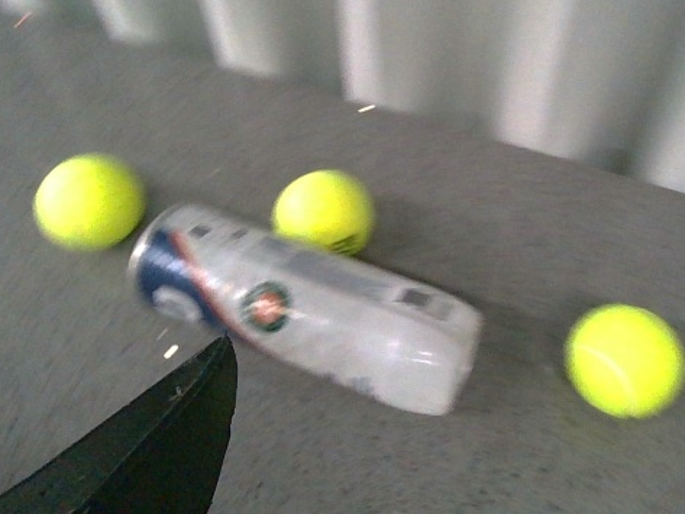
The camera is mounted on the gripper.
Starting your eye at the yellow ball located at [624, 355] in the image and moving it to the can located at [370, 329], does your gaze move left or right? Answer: left
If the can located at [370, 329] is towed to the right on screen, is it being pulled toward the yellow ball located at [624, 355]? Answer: yes
